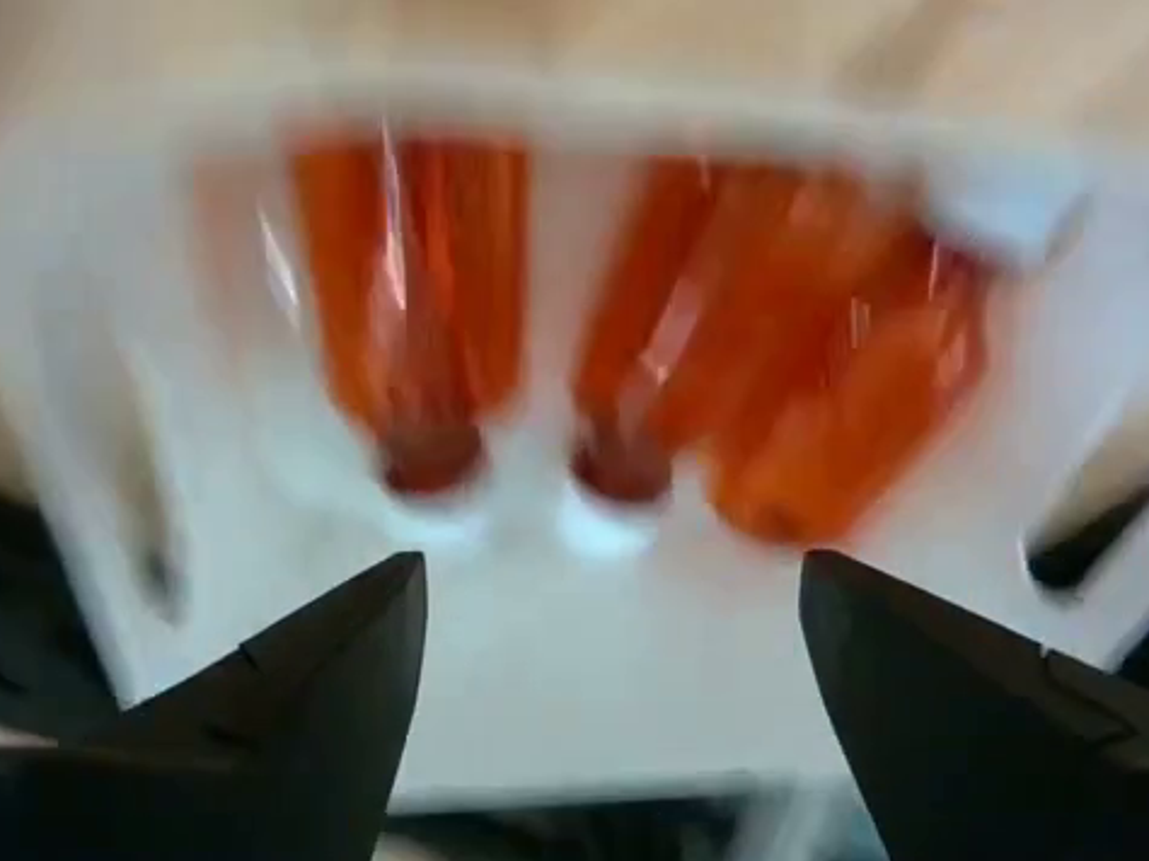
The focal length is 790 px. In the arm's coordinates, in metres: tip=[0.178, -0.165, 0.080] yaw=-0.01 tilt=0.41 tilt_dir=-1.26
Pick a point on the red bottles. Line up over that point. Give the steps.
Red bottles: at (613, 315)
Going straight down, the gripper lands at: (538, 258)
Offset right in the image ≈ 0.016 m
Offset up in the image ≈ -0.012 m
Image right, in the arm's axes = (cos(yaw), sin(yaw)) = (cos(-0.01), sin(-0.01)) = (1.000, -0.010)
Image up, in the arm's axes = (-sin(yaw), cos(yaw)) = (0.010, 1.000)
Move = offset right × image right + offset up × image up = 0.016 × (1.000, -0.010) + (-0.012) × (0.010, 1.000) = (0.016, -0.012) m
Target = tip + move = (0.178, -0.165) + (0.016, -0.012) = (0.194, -0.177) m
Length of the move = √(0.016² + (-0.012)²) = 0.02000 m
Lined up before the move (within 0.02 m)? 0.02000 ≥ 0.02, so no
